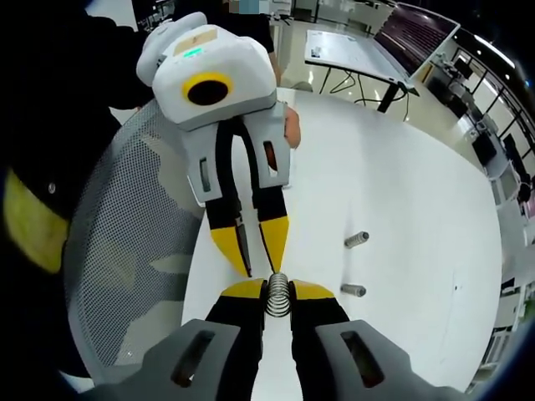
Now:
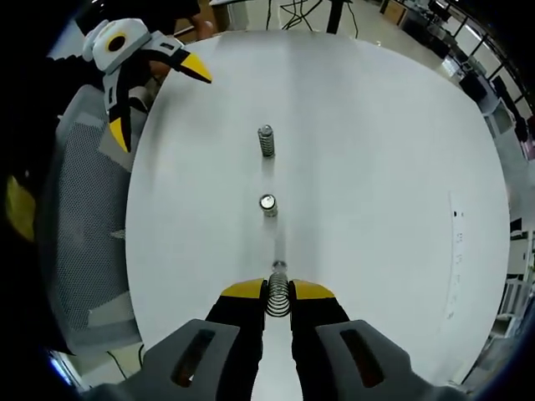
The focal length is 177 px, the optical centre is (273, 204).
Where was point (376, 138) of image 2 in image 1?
[416, 234]
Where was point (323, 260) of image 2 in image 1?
[370, 324]
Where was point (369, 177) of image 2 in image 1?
[407, 266]
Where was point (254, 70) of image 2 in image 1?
[335, 151]
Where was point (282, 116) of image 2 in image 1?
[358, 210]
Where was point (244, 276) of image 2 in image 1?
hidden
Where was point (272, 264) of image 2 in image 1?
hidden
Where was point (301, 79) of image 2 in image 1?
[372, 173]
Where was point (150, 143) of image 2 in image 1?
hidden
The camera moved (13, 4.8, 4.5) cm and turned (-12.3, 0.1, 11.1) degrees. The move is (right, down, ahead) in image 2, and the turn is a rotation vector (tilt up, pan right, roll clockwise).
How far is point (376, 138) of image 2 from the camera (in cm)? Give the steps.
Same point in image 1: (416, 234)
Lens distortion: too large to triangulate
Depth by eye: about 22.6 cm
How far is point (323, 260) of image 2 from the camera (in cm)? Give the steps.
Same point in image 1: (370, 324)
Lens distortion: too large to triangulate
Depth by eye: about 19.9 cm
